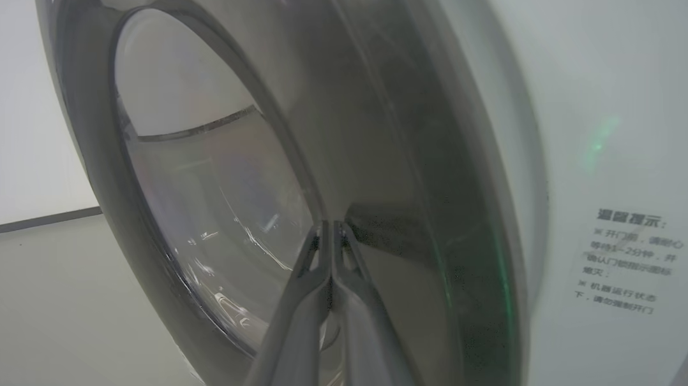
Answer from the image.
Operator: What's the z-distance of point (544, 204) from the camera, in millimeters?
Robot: It's 145 millimeters away.
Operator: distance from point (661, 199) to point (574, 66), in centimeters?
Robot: I get 5.7 centimeters.
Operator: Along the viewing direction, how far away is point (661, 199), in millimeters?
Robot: That's 116 millimeters.
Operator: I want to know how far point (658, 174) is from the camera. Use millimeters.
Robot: Depth: 113 millimeters.
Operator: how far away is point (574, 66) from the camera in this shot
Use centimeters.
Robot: Its depth is about 11.5 centimeters.
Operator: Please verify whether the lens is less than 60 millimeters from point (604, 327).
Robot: no
